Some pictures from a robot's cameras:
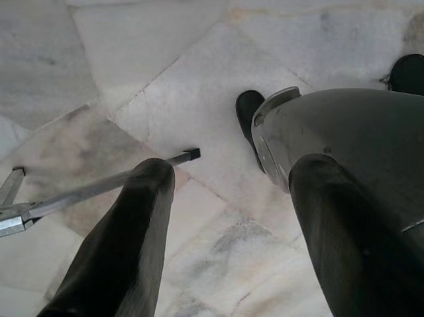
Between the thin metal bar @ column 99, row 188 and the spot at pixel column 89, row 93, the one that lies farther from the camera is the spot at pixel column 89, row 93.
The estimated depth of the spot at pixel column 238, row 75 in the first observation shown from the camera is 56 cm.
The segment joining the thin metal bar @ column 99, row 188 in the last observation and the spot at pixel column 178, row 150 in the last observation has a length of 22 cm.
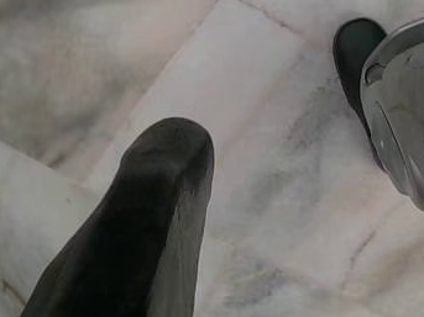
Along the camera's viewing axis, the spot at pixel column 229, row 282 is 66 cm out.
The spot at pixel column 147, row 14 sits 58 cm from the camera.
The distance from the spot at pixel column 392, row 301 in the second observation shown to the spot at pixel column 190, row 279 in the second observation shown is 61 cm.
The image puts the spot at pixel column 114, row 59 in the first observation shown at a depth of 56 cm.
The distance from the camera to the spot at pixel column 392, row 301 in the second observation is 63 cm.
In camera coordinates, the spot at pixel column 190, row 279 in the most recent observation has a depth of 9 cm.
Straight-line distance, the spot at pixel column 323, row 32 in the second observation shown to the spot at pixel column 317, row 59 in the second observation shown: 3 cm.
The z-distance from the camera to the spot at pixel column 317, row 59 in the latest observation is 56 cm.
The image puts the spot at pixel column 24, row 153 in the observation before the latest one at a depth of 62 cm.
